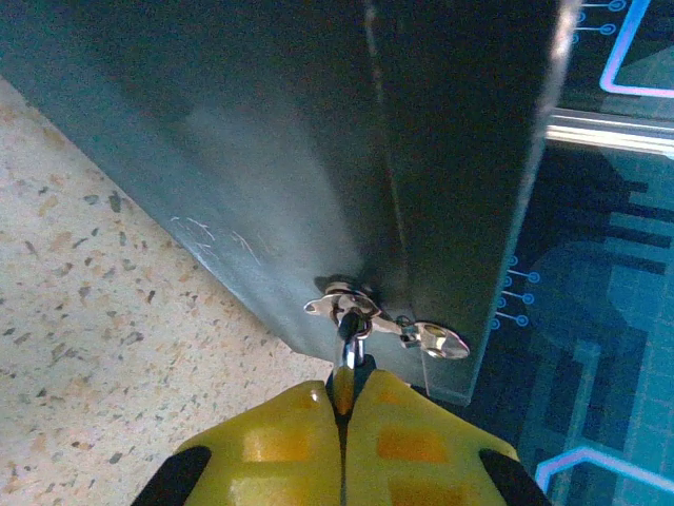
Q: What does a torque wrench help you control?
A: It helps you control how tightly a bolt or nut is fastened.
Q: Depth comparison between the hasp at column 390, row 326 and the surface at column 310, row 117: which is farther?
A: the hasp at column 390, row 326
Q: Taking 0.04 meters as the threshold, is the spot at column 353, row 339 beyond it from the camera?
A: yes
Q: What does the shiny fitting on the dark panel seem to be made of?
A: Silvery metal
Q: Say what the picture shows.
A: A gripper with yellow fingers reaches toward a shiny metal fitting on a dark panel.
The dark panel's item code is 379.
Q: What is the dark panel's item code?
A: The dark panel's item code is 379.
Q: Estimate how far the surface at column 562, row 312 lies from the surface at column 31, row 423 in the physical scene. (in meters)
A: roughly 0.698 meters
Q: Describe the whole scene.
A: A dark, scratched panel with a shiny metal fitting fills the middle of the view, with yellow gripper fingers reaching in from the bottom. To the left is a pale speckled surface. To the right is a blue surface with circuit-like lines and dark shadows.
Q: Can you measure the spot at column 353, row 339 to the hasp at column 390, row 326? (in meters)
A: roughly 0.013 meters
